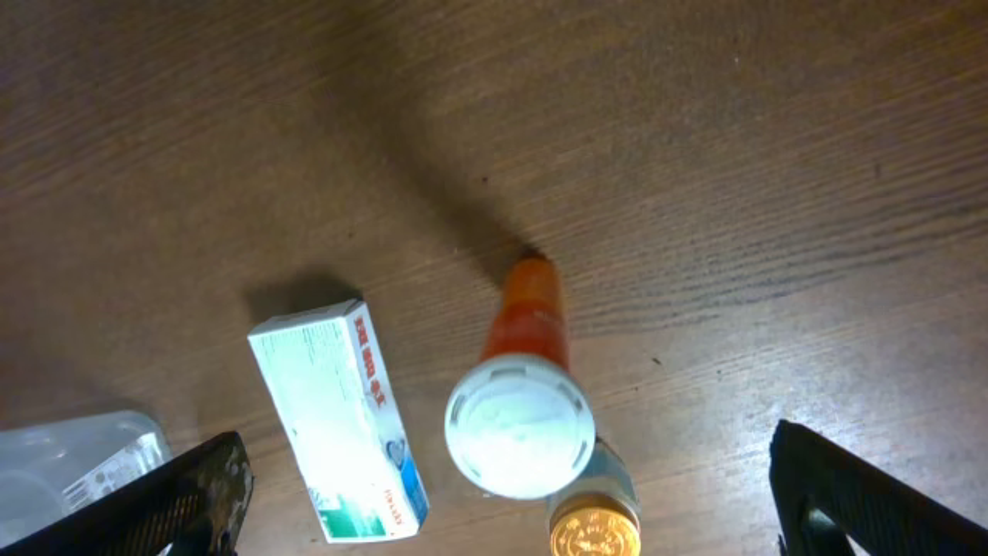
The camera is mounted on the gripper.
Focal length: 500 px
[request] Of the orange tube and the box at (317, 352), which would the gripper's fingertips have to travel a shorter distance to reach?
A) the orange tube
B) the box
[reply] A) the orange tube
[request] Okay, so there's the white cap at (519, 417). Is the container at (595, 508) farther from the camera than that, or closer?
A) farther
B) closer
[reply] A) farther
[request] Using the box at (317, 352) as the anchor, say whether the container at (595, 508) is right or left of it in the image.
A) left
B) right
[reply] B) right
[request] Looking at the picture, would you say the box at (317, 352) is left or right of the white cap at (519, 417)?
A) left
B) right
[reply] A) left
